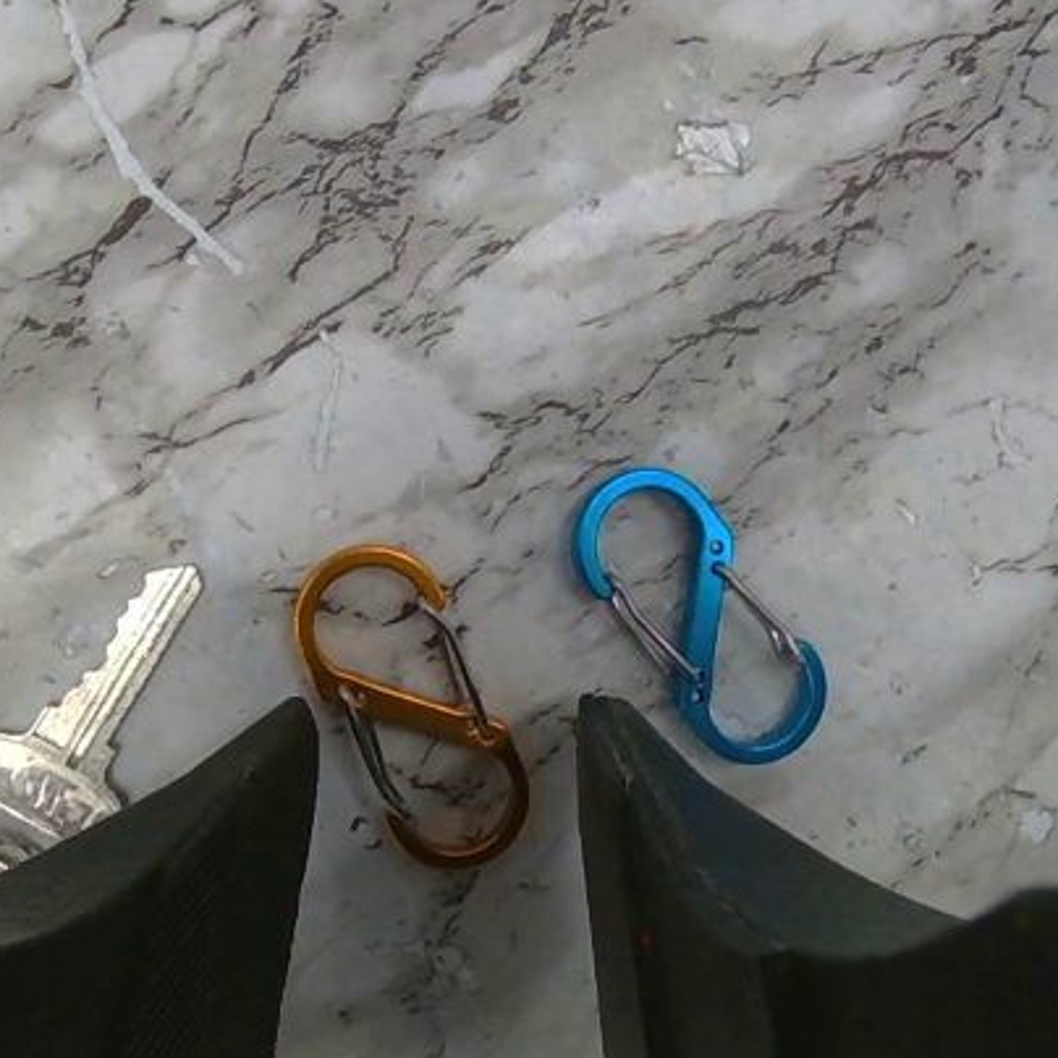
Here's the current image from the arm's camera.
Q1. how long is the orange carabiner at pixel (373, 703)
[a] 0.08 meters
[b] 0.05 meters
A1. b

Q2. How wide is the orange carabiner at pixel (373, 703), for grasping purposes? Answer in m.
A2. 0.02 meters.

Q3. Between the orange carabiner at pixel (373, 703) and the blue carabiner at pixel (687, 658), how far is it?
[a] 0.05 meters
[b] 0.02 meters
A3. a

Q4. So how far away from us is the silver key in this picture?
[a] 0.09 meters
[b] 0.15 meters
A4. b

